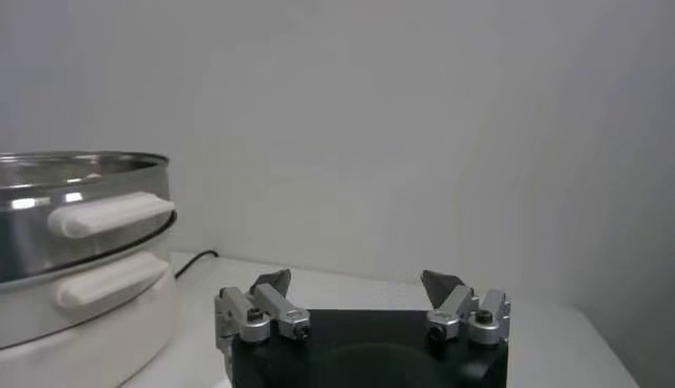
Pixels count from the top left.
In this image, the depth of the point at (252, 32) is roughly 56.9 cm.
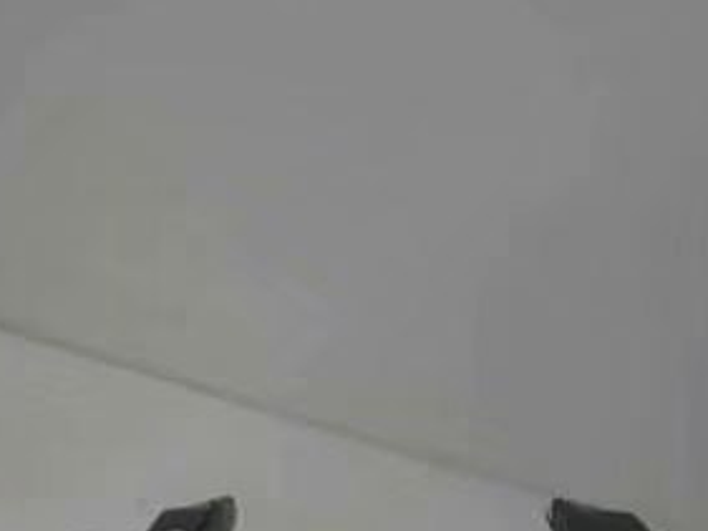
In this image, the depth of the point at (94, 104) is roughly 54.7 cm.
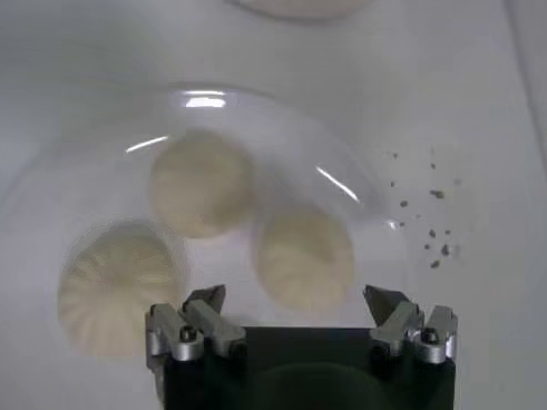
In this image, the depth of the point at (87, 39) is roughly 31.7 cm.
